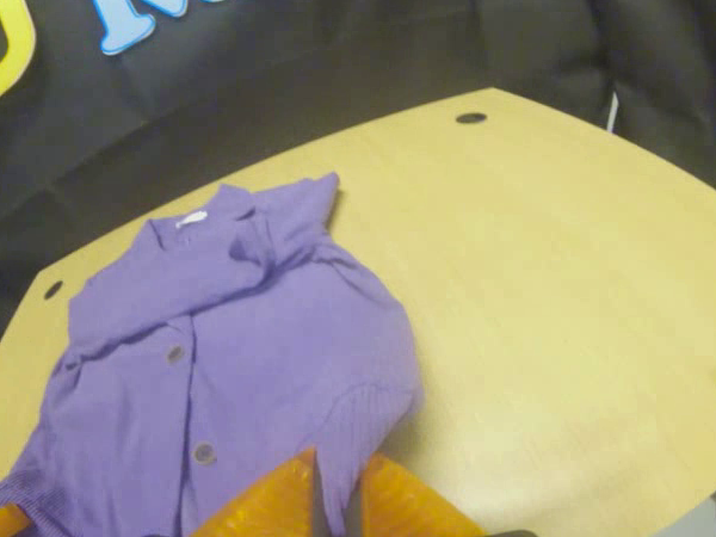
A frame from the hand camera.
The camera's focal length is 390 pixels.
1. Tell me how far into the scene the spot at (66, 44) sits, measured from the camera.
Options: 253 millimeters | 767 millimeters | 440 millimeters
440 millimeters
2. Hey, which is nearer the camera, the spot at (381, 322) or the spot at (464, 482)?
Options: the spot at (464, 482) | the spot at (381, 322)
the spot at (464, 482)
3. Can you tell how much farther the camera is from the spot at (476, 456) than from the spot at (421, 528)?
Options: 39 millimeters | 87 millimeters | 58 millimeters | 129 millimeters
129 millimeters
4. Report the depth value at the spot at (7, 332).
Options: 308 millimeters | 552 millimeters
552 millimeters
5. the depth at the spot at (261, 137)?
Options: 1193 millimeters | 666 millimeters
666 millimeters
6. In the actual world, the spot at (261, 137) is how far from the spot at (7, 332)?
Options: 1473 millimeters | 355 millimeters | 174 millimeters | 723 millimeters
723 millimeters
